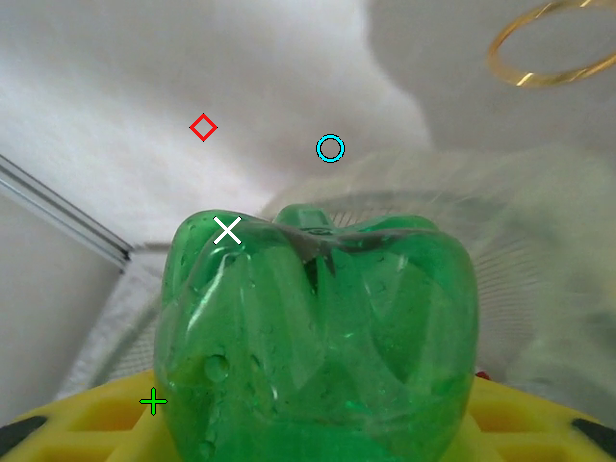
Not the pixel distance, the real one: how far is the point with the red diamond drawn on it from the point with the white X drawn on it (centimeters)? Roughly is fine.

36 cm.

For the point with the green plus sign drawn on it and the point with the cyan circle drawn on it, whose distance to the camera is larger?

The point with the cyan circle drawn on it.

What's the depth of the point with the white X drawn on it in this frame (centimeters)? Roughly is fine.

7 cm.

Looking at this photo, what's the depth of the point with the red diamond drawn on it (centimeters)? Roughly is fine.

39 cm.

